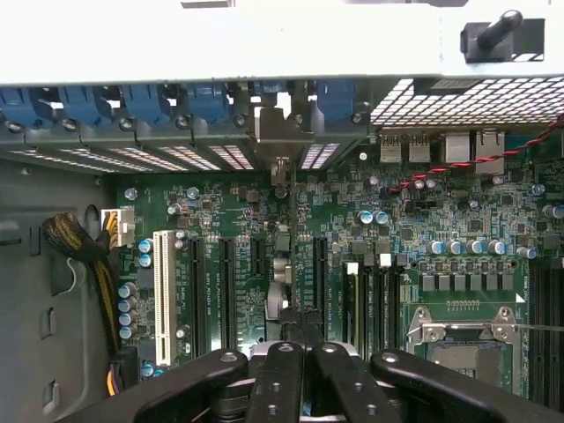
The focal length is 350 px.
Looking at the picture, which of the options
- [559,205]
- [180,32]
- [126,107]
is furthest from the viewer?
[559,205]

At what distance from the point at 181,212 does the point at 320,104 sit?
148 mm

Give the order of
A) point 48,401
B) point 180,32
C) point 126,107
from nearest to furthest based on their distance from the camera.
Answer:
point 180,32 < point 126,107 < point 48,401

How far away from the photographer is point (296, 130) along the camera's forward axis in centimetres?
12.3

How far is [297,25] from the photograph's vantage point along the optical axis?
80mm

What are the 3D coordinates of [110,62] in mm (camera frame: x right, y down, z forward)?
(-40, -36, 80)

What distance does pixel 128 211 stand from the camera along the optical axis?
22.2cm

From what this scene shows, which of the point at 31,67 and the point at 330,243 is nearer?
the point at 31,67

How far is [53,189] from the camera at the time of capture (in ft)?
0.586

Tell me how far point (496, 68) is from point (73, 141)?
0.436ft

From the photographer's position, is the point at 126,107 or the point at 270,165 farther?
the point at 270,165

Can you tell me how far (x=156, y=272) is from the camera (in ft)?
0.721

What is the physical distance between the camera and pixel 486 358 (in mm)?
228

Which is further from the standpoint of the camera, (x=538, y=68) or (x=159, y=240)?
(x=159, y=240)

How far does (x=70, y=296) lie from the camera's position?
193 millimetres

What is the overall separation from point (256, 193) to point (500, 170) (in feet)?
0.482

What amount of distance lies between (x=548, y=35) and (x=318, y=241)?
15.7 centimetres

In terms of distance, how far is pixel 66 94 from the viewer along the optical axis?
107mm

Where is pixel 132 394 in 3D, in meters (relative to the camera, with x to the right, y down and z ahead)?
(-0.035, 0.043, 0.082)

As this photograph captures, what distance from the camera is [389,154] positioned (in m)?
0.213

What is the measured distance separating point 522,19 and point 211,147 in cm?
10.5

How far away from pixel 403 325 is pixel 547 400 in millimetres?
108

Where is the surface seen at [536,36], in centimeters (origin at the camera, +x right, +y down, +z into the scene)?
(6.0, -4.2, 8.1)
